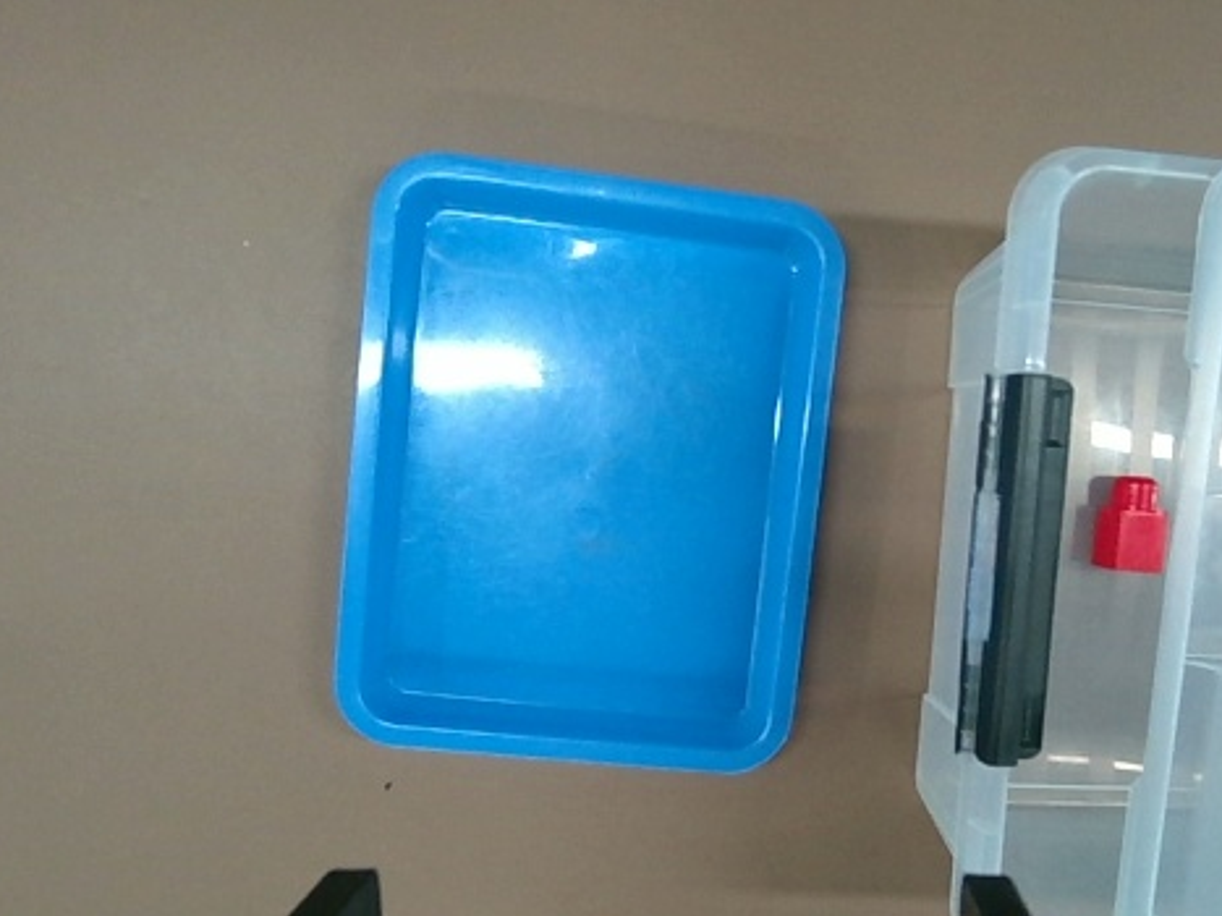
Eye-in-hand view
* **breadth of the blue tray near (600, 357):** 26 centimetres.
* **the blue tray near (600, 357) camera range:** 60 centimetres.
